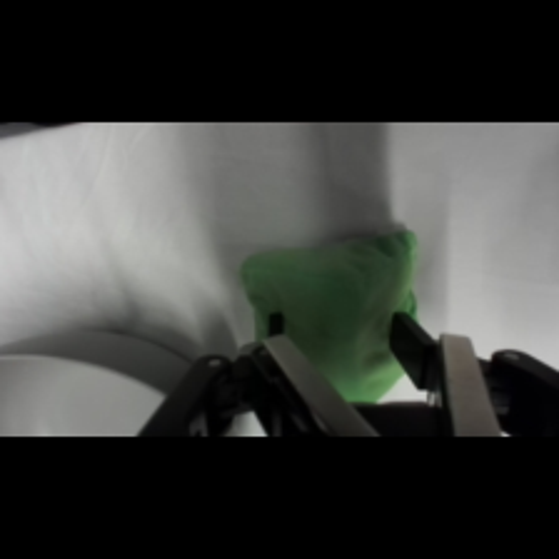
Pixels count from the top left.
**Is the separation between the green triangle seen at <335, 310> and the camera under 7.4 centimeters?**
no

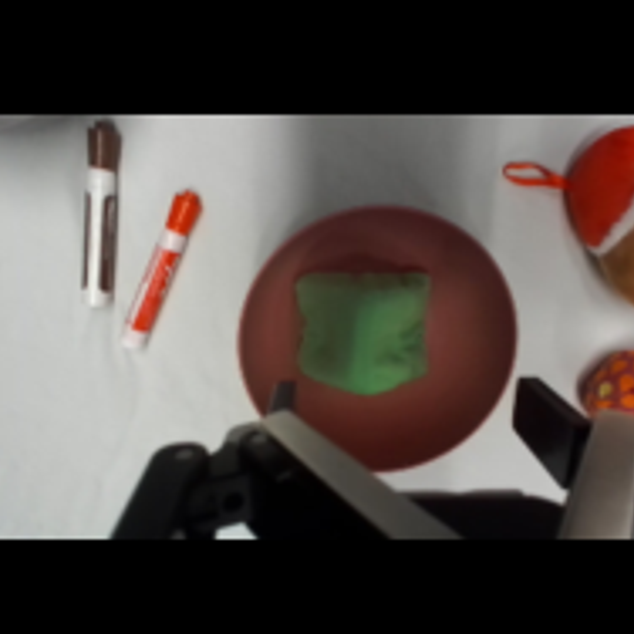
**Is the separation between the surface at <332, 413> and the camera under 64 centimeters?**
yes

